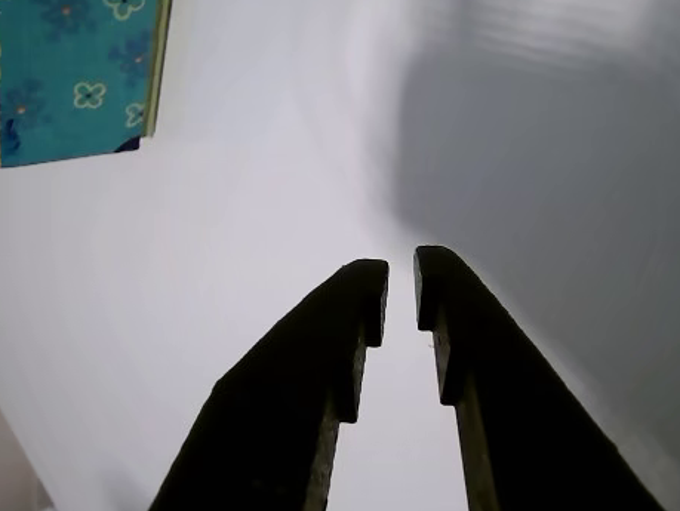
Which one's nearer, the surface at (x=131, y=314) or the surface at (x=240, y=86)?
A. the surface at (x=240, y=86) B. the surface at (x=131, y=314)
A
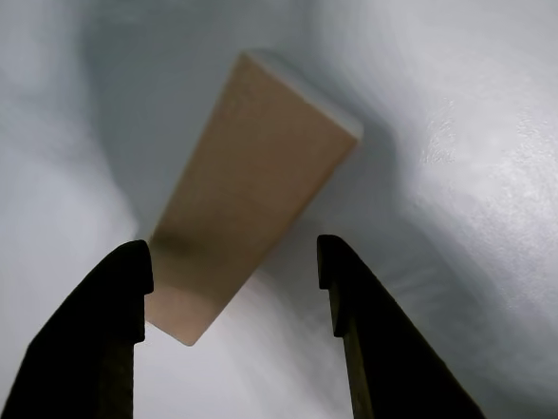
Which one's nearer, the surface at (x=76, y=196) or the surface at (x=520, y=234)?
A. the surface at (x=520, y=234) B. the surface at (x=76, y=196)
A
